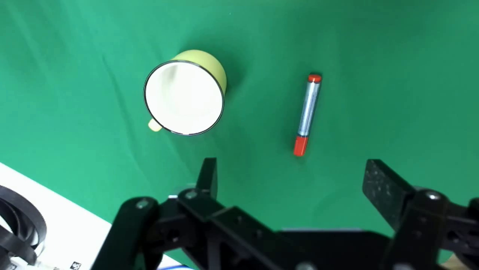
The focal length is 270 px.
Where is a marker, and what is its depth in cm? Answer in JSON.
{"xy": [315, 78], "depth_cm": 38.0}
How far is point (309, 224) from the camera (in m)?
0.542
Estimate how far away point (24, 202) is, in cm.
57.3
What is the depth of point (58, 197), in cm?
55.6
